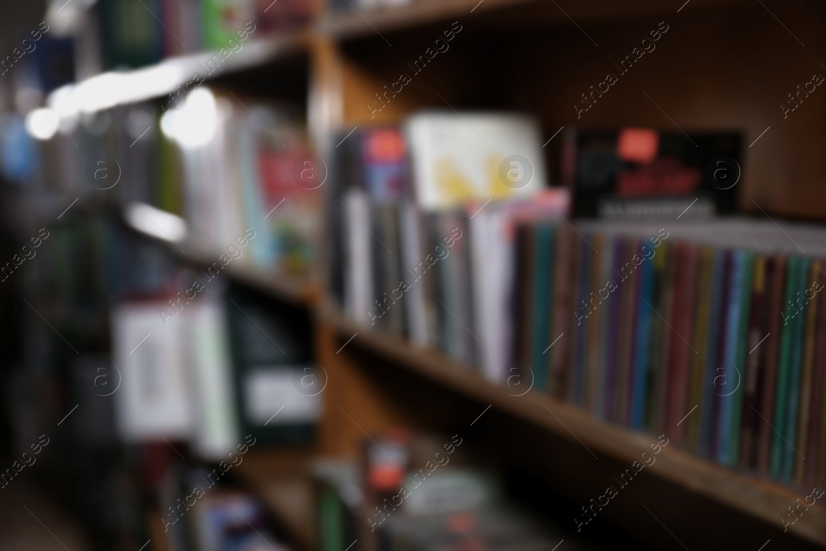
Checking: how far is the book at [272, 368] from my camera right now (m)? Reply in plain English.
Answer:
Estimated at 2.19 m.
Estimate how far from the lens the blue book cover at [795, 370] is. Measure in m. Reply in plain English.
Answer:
Approximately 1.14 m.
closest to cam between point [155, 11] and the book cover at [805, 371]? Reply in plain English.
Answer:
The book cover at [805, 371] is the nearer one.
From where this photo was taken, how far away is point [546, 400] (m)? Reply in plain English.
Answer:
Its depth is about 1.36 m.
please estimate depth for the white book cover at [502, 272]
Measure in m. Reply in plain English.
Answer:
It's about 1.41 m away.
